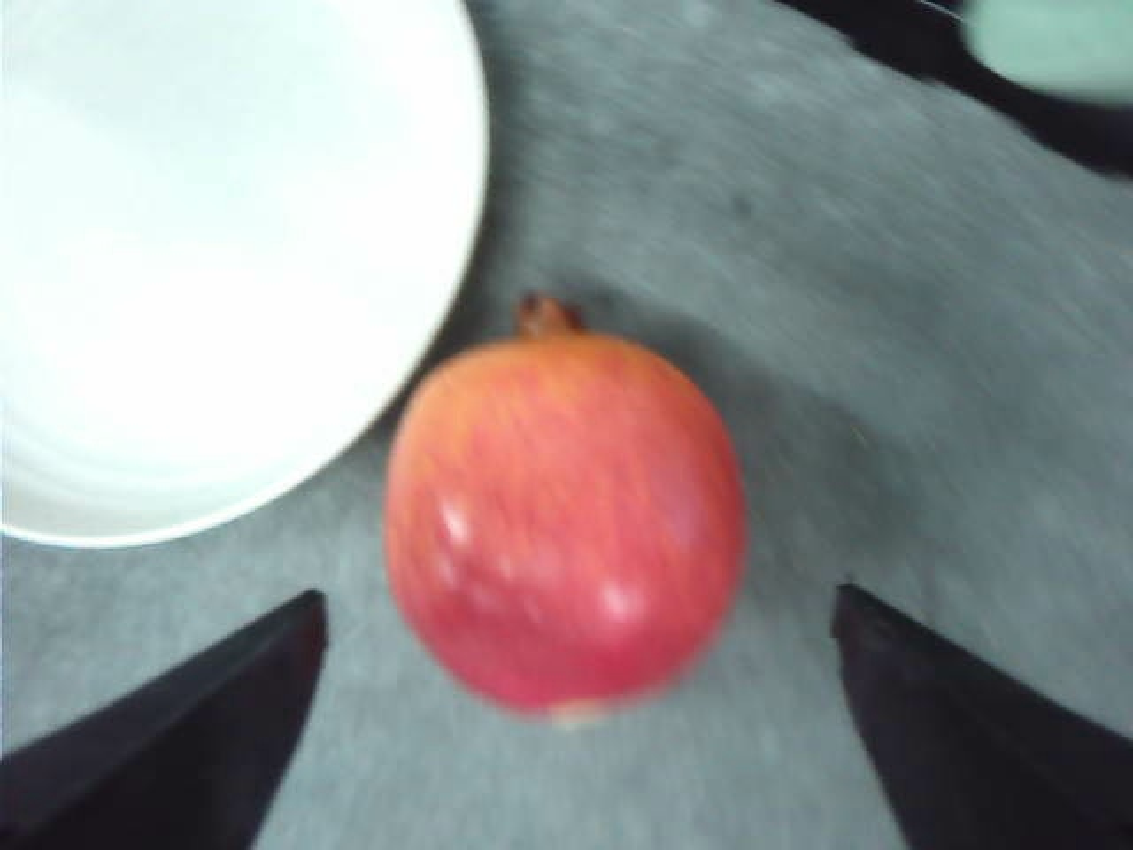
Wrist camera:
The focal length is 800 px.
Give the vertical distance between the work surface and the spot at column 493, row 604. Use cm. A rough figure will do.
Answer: About 7 centimetres.
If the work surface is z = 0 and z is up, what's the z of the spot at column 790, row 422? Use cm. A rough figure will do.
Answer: About 0 centimetres.
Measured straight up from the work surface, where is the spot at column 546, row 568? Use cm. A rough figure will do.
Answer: About 7 centimetres.
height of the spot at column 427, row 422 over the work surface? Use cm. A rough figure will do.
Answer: About 6 centimetres.
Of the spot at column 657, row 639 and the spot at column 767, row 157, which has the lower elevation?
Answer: The spot at column 767, row 157.
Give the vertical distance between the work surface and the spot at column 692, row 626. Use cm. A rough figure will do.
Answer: About 5 centimetres.
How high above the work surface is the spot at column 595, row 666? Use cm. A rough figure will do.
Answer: About 6 centimetres.
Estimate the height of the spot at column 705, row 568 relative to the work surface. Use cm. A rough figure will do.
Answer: About 6 centimetres.
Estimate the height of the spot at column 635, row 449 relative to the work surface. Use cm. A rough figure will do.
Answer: About 7 centimetres.
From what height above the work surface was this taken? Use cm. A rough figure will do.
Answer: About 21 centimetres.
